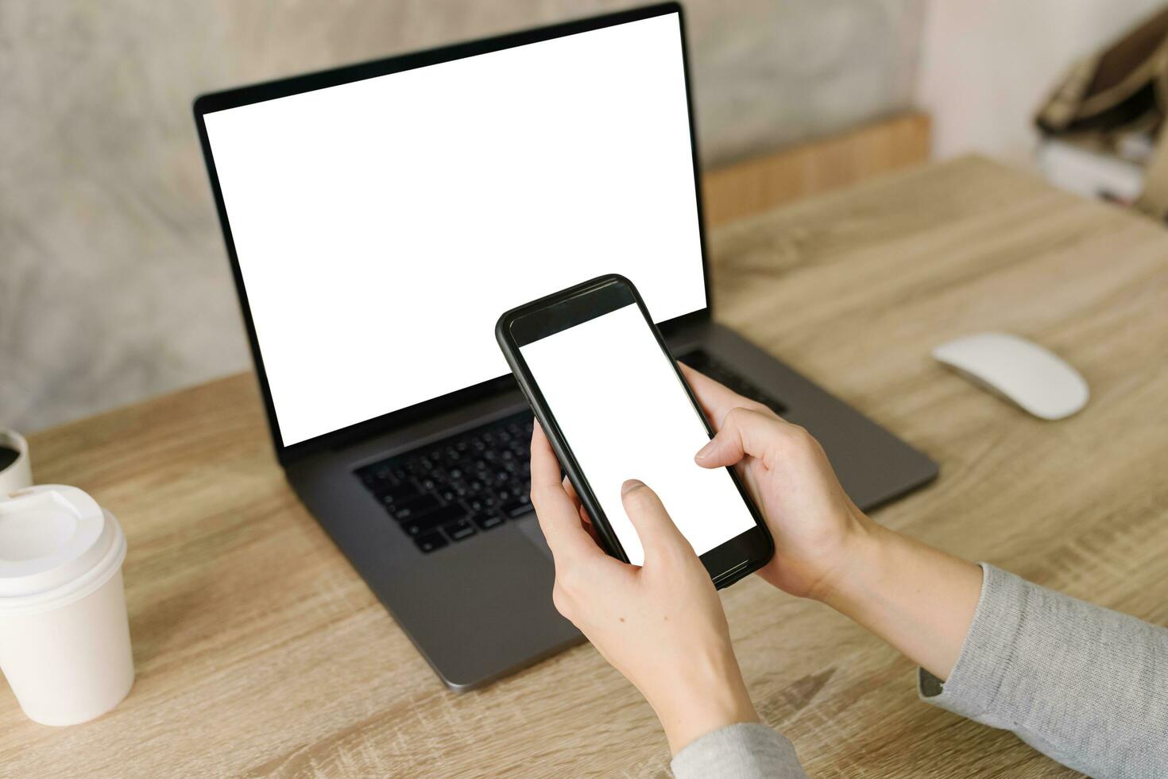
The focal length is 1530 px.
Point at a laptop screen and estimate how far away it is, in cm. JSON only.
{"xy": [452, 213], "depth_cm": 84.3}
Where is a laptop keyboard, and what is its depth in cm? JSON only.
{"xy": [480, 474], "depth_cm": 82.9}
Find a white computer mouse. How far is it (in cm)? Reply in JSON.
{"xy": [1018, 373], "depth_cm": 90.5}
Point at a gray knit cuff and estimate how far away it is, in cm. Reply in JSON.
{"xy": [981, 649], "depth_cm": 69.1}
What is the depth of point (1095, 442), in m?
0.870
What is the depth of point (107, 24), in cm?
103.5
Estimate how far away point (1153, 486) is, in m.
0.834
